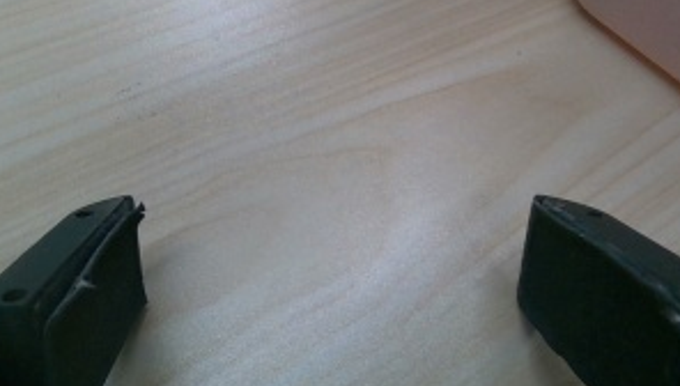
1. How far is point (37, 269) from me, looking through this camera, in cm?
From the lens, point (37, 269) is about 6.2 centimetres away.
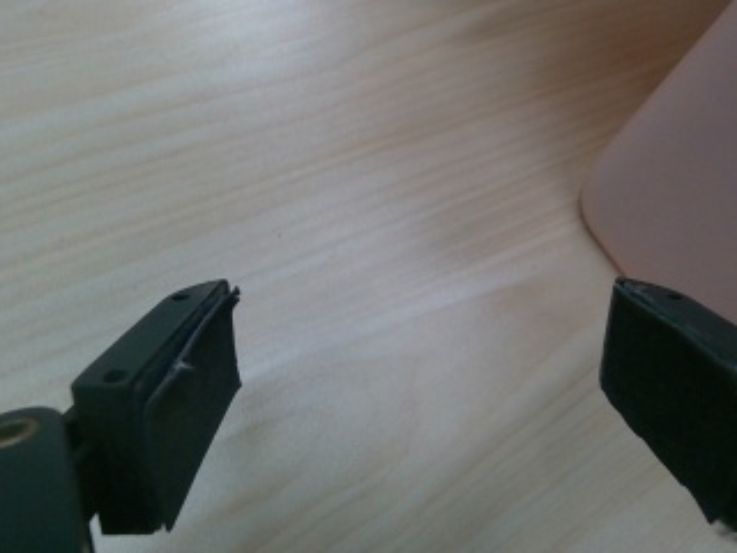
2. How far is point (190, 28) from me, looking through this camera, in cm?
From the lens, point (190, 28) is about 18.3 centimetres away.
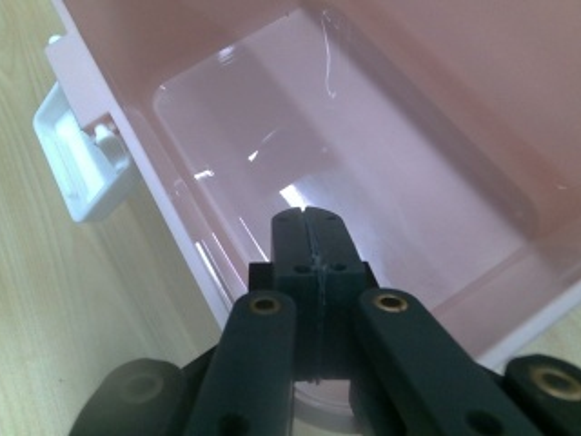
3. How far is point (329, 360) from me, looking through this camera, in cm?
From the lens, point (329, 360) is about 8.1 centimetres away.
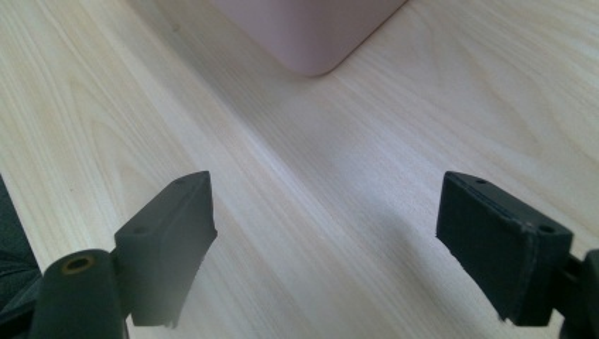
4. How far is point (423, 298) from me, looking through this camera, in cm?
From the lens, point (423, 298) is about 13.6 centimetres away.
